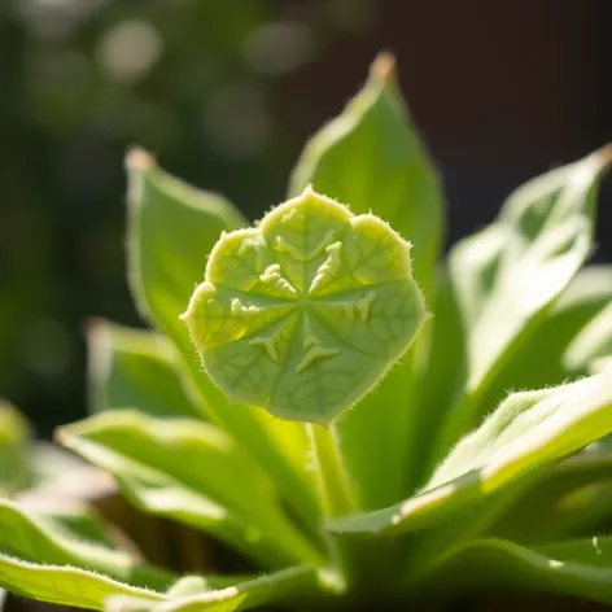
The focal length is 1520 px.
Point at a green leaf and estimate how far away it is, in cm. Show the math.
Position in the image: (414, 210)
Edge pixels: (375, 62), (390, 502)
Size in the image = sqrt((390 - 375)^2 + (502 - 62)^2) = 440 px
Physical size: about 6.2 cm
Distance = focal length * physical size / size in the image = 1520 * 6.2 / 440 = 21.4 cm
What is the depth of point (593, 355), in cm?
20.0
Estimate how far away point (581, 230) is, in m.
0.19
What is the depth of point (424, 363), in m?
0.22
